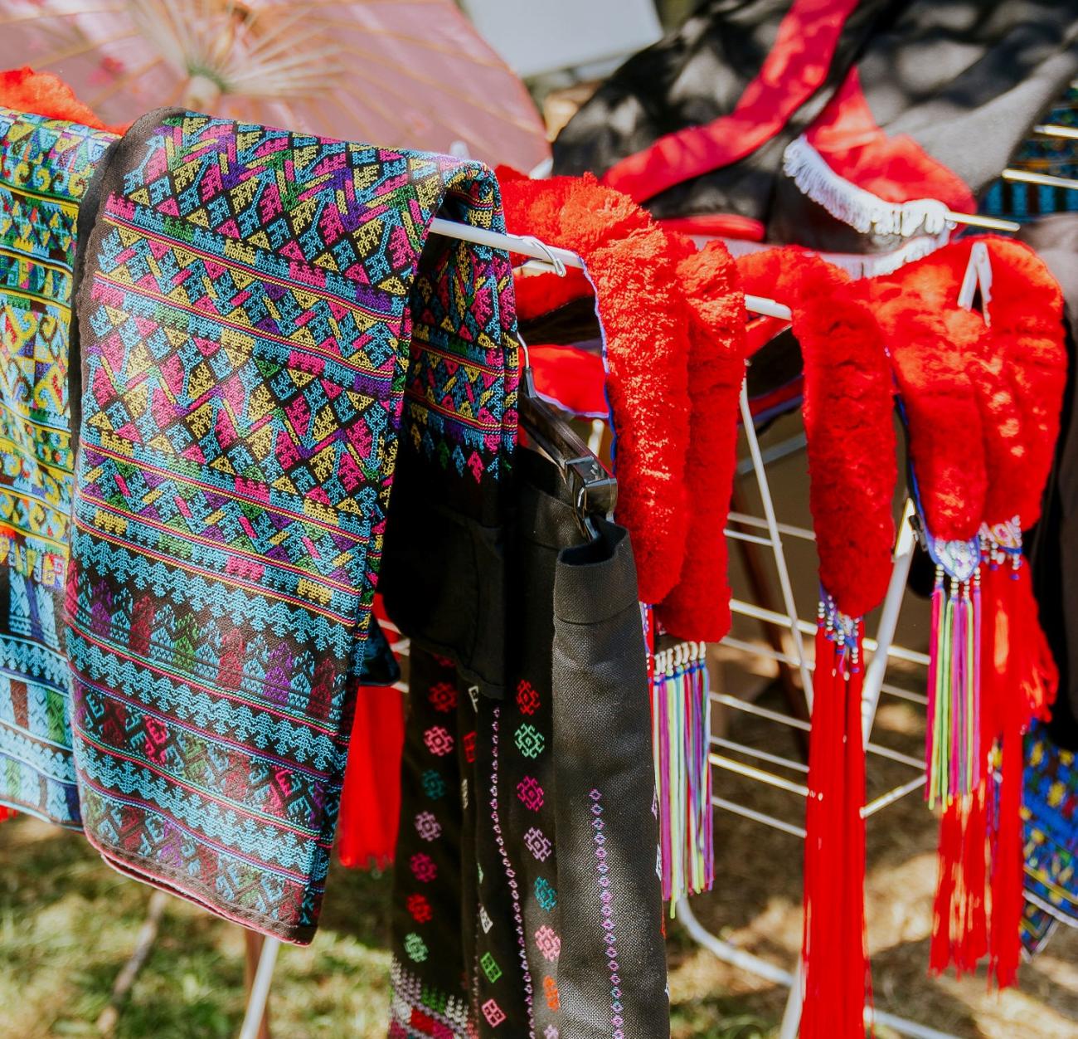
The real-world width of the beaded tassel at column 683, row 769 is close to 0.05 m.
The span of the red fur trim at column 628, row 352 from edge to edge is 0.06 m.
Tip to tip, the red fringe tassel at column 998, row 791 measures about 0.42 m.
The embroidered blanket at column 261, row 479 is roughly 0.34 m across.
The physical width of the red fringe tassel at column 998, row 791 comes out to 0.07 m.
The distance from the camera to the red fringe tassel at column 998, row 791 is 1.89 m.
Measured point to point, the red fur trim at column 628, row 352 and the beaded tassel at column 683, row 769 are 0.45 m apart.
